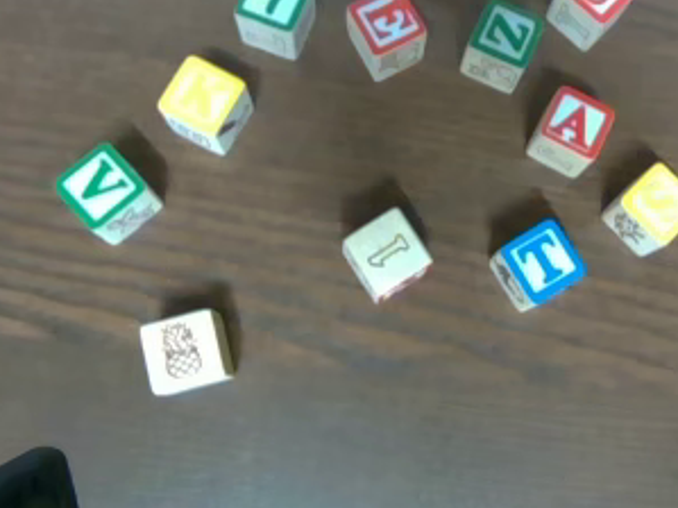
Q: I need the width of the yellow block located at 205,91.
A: 29 mm
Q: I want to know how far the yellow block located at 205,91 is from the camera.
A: 337 mm
